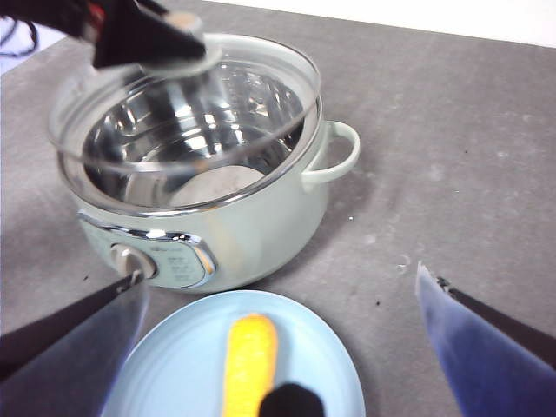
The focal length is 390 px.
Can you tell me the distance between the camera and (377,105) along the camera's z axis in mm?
551

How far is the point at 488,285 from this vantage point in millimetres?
363

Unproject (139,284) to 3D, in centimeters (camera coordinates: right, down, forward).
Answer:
(-4.4, 2.3, 11.9)

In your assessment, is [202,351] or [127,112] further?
[127,112]

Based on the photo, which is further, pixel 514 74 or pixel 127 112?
pixel 514 74

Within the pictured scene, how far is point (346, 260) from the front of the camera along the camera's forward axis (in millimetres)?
395

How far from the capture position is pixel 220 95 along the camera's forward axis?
0.44 meters

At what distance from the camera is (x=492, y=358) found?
9.5 centimetres

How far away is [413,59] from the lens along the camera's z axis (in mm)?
616

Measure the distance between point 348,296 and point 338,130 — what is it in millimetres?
155

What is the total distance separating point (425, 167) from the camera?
18.34 inches

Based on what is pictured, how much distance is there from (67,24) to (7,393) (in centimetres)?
28.3

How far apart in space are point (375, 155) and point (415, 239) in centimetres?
13.0

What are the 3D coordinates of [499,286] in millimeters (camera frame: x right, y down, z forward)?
(196, 72, 361)

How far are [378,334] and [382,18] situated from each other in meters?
0.57

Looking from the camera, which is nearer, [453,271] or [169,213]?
[169,213]

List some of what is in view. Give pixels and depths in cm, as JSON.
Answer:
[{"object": "steel inner bowl", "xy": [187, 152], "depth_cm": 46.3}]

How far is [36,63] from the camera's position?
730 millimetres
